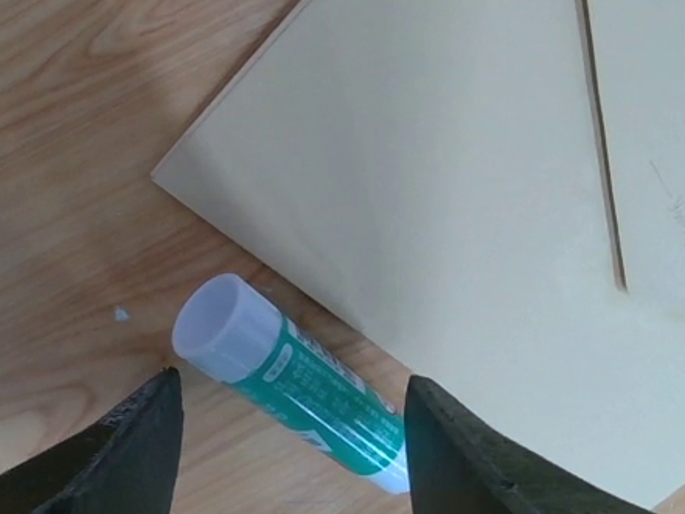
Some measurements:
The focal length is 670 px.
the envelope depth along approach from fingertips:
0.037 m
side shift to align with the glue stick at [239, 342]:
left: 0.010 m
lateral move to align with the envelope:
right: 0.045 m
